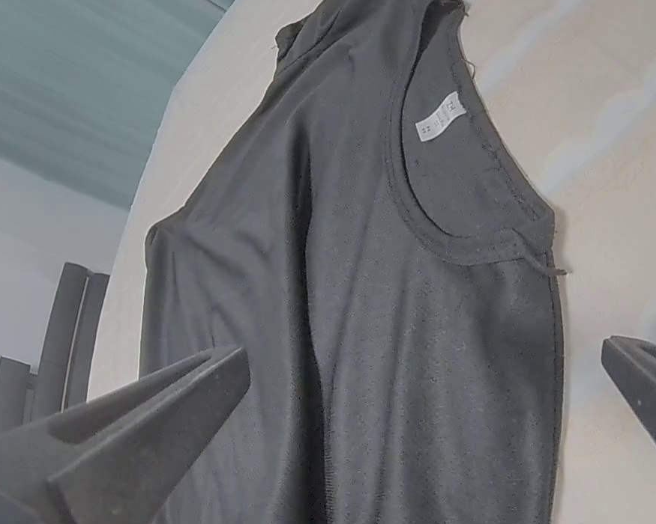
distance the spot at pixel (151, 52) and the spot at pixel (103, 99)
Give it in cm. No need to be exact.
~42 cm.
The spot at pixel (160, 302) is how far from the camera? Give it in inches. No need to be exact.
~20 in.
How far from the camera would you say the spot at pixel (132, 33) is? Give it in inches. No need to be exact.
~59 in.
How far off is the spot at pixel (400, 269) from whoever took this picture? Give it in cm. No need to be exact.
~19 cm.
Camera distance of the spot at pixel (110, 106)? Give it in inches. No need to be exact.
~73 in.
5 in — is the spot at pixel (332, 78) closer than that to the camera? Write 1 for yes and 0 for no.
0
